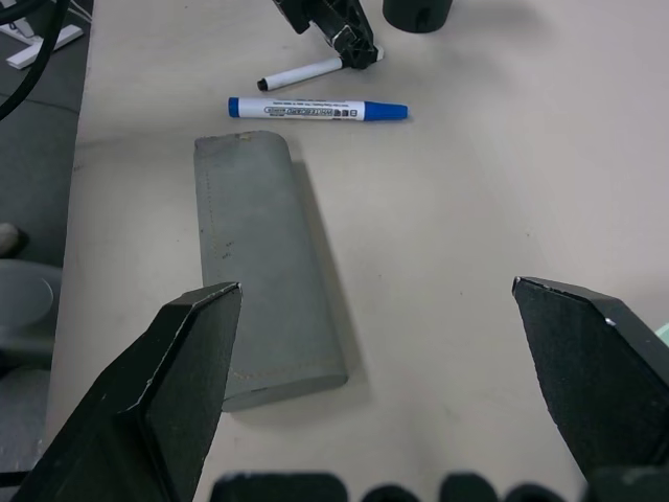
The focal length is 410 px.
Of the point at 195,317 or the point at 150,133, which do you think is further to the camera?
the point at 150,133

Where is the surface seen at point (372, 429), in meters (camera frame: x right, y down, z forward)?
(0.020, 0.083, 0.191)

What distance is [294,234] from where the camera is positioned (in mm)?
229

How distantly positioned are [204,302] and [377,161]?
0.219 meters

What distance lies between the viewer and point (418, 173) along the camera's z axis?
0.908ft

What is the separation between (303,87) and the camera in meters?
0.309

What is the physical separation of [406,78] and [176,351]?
1.030ft

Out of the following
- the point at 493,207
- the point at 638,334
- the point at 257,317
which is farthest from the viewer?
the point at 493,207

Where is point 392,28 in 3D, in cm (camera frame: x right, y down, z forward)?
(5.6, -19.6, 35.8)

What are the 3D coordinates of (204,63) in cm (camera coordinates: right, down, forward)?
(-9.7, -14.7, 31.8)

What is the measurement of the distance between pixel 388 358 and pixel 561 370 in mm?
133

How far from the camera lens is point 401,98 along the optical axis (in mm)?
314

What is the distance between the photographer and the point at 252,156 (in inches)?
10.03

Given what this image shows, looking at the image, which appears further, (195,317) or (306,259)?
(306,259)

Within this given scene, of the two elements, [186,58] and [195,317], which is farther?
[186,58]

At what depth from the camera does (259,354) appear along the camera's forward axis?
188mm

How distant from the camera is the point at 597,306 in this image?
0.237ft

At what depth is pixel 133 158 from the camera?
10.34 inches

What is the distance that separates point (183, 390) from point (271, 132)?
22.5 cm

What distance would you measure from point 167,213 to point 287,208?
72mm

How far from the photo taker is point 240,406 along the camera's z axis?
18.8cm

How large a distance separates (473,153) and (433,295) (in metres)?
0.121

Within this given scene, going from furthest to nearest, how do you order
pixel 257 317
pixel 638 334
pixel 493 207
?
pixel 493 207
pixel 257 317
pixel 638 334
